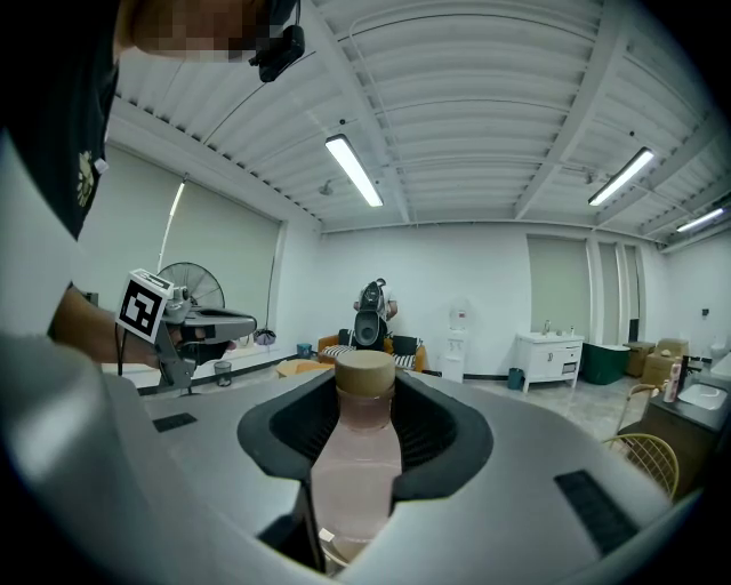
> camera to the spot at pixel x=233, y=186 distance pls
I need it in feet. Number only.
6.2
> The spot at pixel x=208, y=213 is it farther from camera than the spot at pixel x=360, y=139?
Yep.
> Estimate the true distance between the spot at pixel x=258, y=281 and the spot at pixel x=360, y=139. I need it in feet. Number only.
8.5
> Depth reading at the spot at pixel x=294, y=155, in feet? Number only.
5.7
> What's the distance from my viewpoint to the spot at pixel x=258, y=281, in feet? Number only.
8.9
